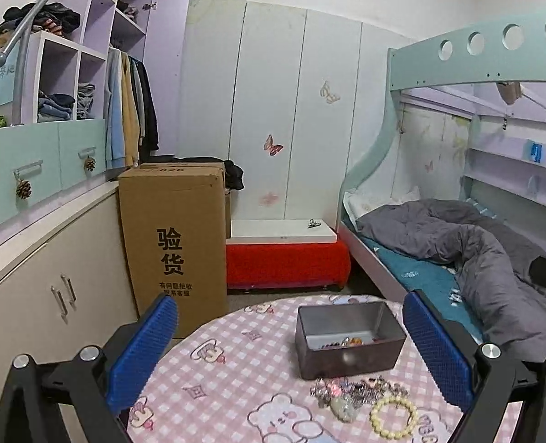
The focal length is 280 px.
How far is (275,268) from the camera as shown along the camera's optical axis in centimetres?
163.6

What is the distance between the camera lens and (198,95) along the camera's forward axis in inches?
62.08

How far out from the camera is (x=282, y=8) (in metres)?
1.436

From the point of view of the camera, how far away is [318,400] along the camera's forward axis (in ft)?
1.018

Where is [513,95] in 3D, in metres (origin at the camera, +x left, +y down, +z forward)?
(-1.035, -0.544, 0.790)

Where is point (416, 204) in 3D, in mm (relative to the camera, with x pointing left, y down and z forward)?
(-933, -110, 1667)

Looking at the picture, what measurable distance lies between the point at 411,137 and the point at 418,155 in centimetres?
14.6

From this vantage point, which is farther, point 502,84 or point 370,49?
point 370,49

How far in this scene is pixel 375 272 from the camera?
1386 mm

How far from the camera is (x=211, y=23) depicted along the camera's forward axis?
1418mm

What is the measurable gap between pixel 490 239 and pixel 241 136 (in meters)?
1.496

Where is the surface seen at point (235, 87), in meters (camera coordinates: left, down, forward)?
(0.241, -0.825, 1.592)

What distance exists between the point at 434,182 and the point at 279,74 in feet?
4.719

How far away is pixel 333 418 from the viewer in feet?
0.923

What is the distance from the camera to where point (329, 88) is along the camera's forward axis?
5.446 ft

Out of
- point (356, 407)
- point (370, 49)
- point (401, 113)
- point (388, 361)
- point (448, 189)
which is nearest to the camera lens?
point (356, 407)

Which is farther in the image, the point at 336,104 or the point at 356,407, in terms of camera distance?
the point at 336,104

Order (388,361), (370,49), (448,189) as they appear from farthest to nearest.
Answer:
(448,189) > (370,49) > (388,361)

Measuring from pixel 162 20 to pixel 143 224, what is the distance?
124.4 centimetres

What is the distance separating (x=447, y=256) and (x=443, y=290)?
246mm

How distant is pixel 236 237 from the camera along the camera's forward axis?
160.2cm

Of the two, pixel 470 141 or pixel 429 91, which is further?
pixel 470 141

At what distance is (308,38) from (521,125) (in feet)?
5.433
